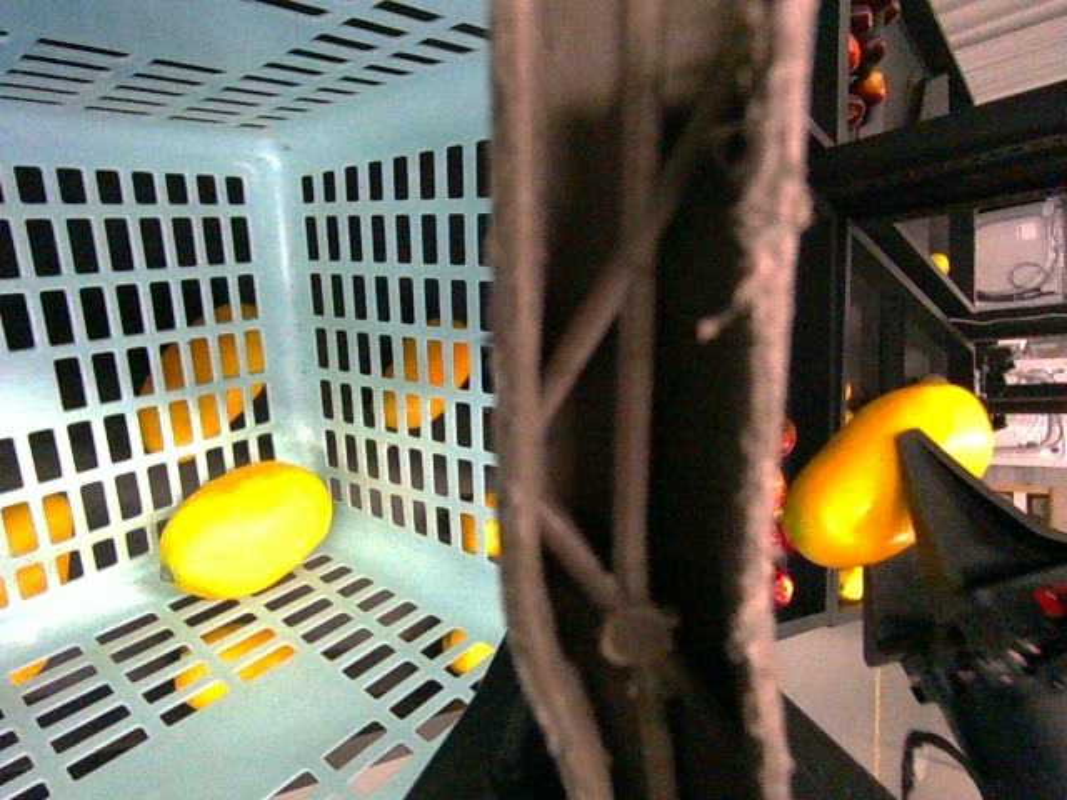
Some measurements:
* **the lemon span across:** 0.057 meters.
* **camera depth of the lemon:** 0.303 meters.
